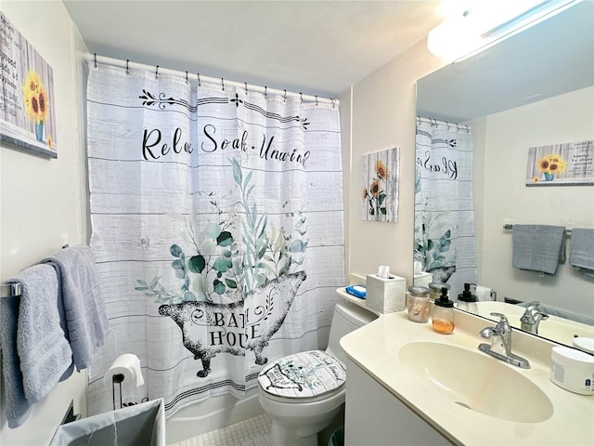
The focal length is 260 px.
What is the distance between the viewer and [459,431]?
0.60 m

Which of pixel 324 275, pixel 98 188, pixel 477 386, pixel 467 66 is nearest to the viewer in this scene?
pixel 477 386

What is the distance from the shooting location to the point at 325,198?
186cm

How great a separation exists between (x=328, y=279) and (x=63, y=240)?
1470 millimetres

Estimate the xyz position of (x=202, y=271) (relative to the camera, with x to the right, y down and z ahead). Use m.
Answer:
(-0.56, 0.29, 1.57)

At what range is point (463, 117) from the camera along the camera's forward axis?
117 cm

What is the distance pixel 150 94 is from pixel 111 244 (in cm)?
83

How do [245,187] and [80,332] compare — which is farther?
[245,187]

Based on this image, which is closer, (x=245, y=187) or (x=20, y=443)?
(x=20, y=443)

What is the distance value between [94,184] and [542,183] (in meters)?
1.93

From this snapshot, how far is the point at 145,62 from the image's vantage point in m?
1.48

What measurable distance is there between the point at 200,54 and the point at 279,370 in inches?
67.7

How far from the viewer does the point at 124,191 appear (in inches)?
55.4

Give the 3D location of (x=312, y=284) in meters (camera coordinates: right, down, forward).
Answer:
(0.11, 0.43, 1.85)

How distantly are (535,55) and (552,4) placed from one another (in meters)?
0.14

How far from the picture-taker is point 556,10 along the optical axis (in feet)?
2.84

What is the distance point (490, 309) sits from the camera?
1063mm

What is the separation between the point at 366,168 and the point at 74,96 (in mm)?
1545

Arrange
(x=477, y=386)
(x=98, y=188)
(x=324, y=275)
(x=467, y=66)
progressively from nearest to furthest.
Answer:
(x=477, y=386), (x=467, y=66), (x=98, y=188), (x=324, y=275)

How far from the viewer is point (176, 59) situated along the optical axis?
4.73 feet

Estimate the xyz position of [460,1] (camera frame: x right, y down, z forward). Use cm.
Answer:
(64, -86, 103)

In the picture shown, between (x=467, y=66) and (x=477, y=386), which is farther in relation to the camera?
(x=467, y=66)

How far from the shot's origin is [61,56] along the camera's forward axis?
41.8 inches
